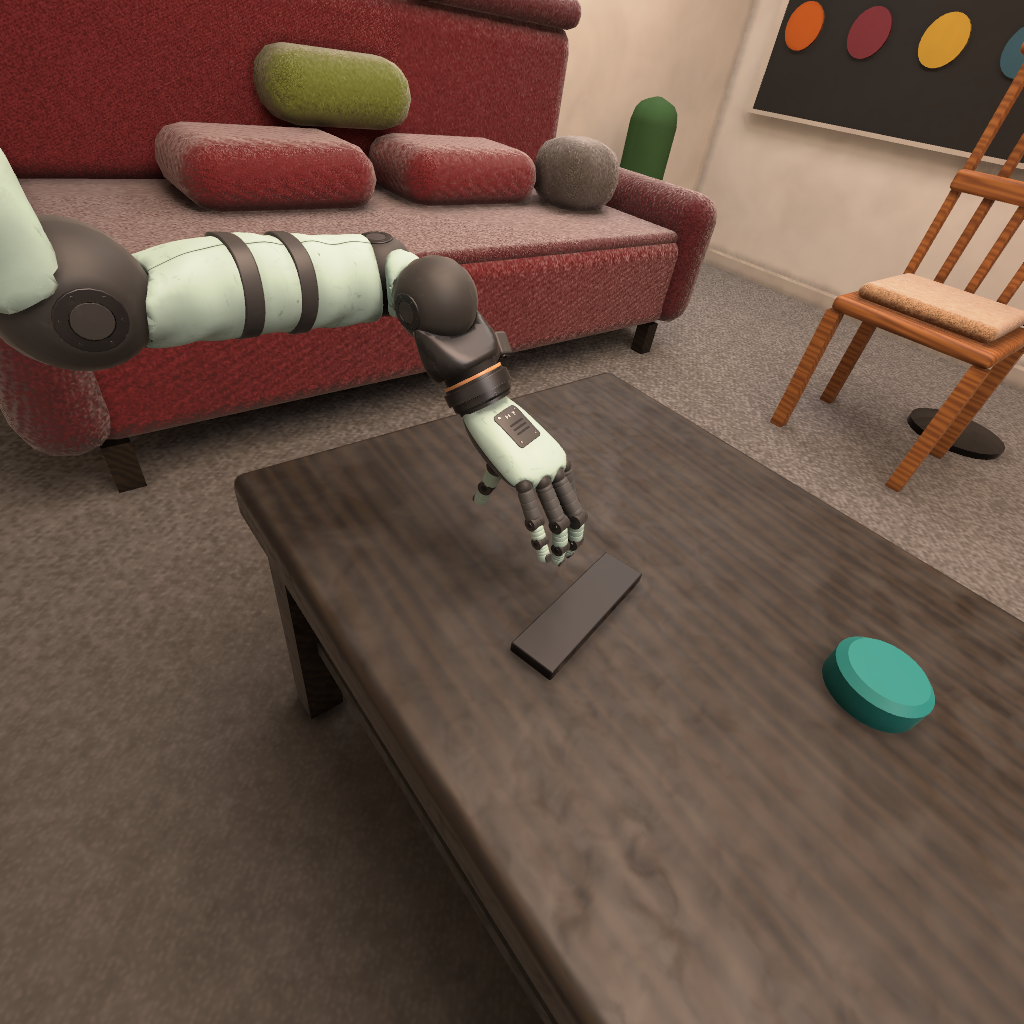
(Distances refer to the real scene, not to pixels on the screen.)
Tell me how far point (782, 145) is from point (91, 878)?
13.784 feet

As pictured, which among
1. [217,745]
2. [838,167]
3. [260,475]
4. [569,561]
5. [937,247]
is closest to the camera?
[569,561]

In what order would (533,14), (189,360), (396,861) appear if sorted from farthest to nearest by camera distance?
(533,14)
(189,360)
(396,861)

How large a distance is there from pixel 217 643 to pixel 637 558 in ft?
2.77

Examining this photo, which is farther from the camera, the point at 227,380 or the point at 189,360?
the point at 227,380

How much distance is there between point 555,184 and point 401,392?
97.8 centimetres

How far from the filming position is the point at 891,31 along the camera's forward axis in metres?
2.63

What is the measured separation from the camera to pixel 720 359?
97.57 inches

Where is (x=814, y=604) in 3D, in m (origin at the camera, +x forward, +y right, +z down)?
(0.646, 0.355, 0.109)

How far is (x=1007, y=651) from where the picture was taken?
630 millimetres

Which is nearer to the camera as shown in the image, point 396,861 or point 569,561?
point 569,561

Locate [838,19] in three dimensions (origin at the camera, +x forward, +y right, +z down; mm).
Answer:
(2765, 1642, -2477)

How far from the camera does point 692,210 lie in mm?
2041

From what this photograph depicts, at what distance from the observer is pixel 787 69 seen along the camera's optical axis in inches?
118.12

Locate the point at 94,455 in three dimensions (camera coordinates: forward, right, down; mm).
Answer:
(1425, -1082, -146)

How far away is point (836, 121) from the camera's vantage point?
9.541 ft

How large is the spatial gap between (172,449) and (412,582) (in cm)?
123.3

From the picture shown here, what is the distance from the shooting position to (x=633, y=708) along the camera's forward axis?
509 mm

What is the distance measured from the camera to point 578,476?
778 millimetres

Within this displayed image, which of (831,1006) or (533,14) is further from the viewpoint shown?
(533,14)

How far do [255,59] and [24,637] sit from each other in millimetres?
1716

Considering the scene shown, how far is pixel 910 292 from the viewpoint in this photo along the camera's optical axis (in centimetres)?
171.1

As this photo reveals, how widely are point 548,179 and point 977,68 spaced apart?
2119 millimetres
